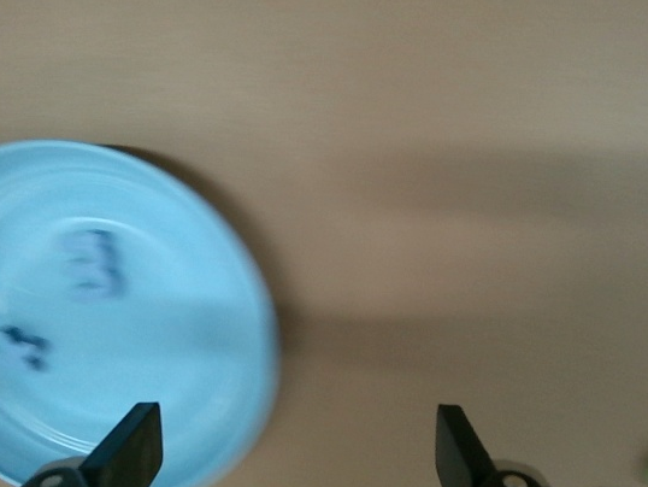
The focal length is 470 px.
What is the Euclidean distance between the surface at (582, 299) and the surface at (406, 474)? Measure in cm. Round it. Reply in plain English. Best guess: 14 centimeters.
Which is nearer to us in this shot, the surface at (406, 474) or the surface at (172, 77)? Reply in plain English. It's the surface at (172, 77).
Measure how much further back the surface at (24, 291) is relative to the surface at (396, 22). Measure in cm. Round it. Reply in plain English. Close to 4 centimeters.
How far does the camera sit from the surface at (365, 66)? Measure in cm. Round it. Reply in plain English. The depth is 22 centimeters.
